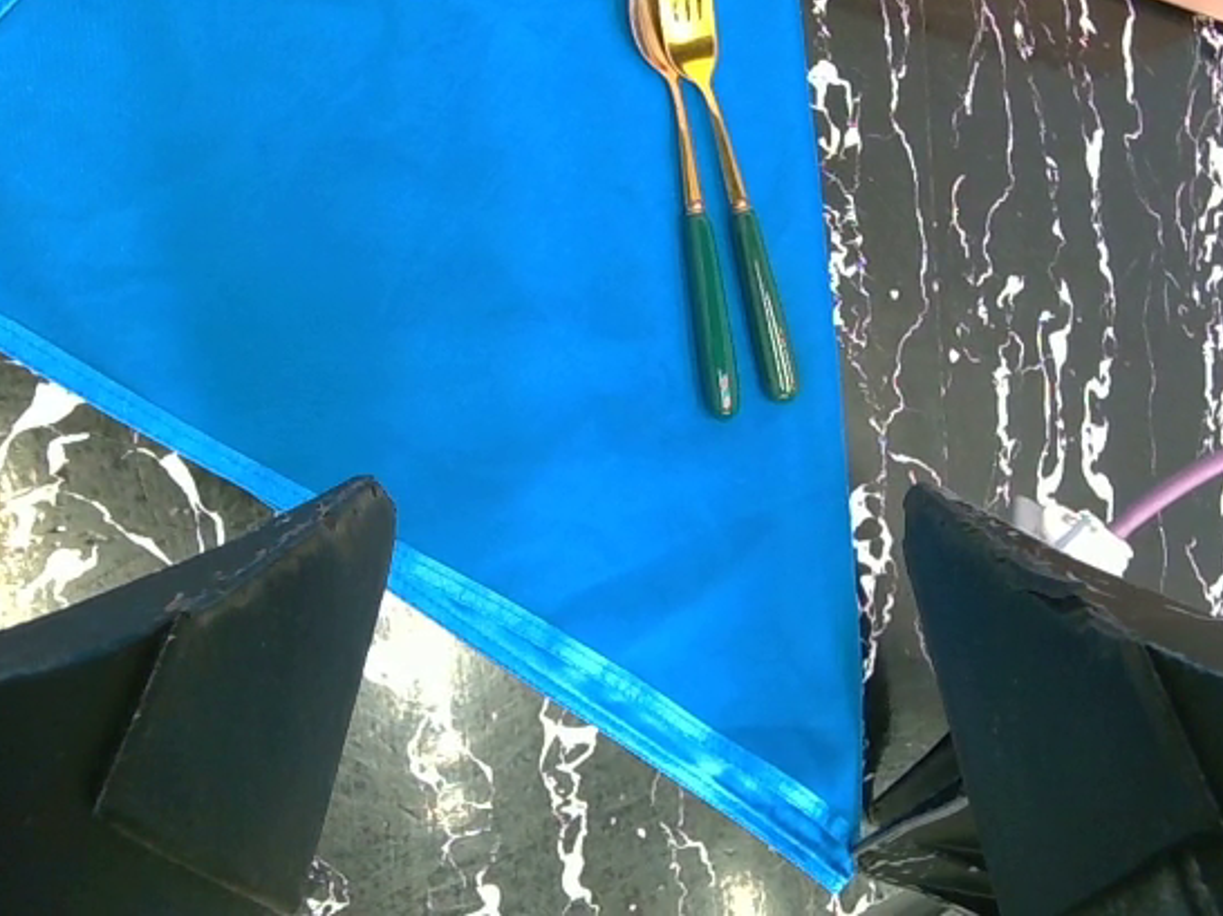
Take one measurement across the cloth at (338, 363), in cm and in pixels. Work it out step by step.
Physical size ≈ 29.3 cm
Opposite edges: (27, 363), (836, 363)
Size in the image = 836 - 27 = 809 px
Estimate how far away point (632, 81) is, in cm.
33.5
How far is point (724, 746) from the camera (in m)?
0.364
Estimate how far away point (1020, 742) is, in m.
0.104
